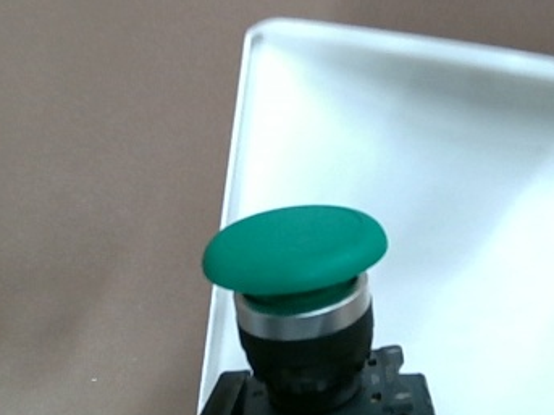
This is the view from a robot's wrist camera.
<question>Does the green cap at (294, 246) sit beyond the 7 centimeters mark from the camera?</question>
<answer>yes</answer>
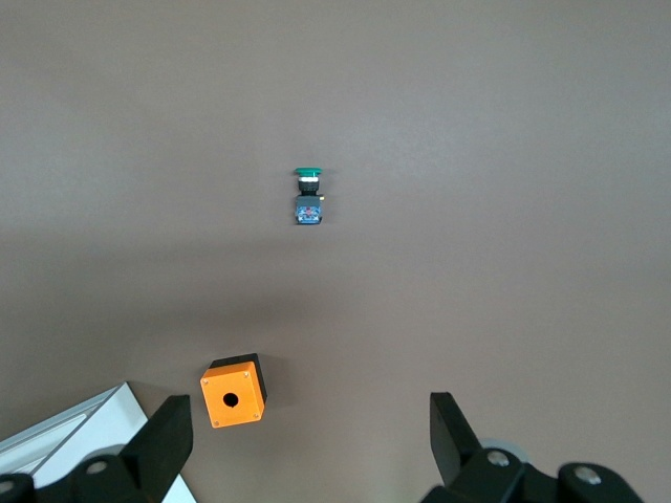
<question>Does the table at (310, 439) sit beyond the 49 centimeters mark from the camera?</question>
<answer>yes</answer>
